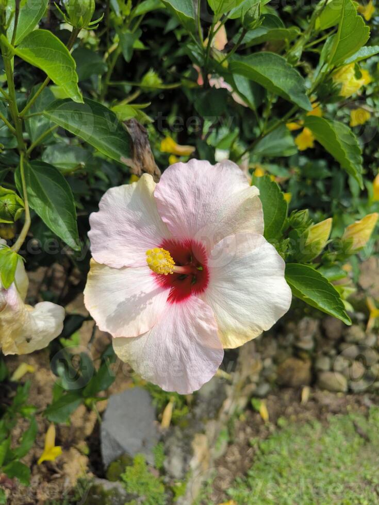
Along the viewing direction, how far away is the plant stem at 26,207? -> 0.389 meters.
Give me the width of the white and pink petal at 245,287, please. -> 0.064 meters.
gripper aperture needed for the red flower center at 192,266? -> 0.035 meters.
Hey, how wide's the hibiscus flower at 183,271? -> 0.120 meters.
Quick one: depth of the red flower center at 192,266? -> 0.415 meters.
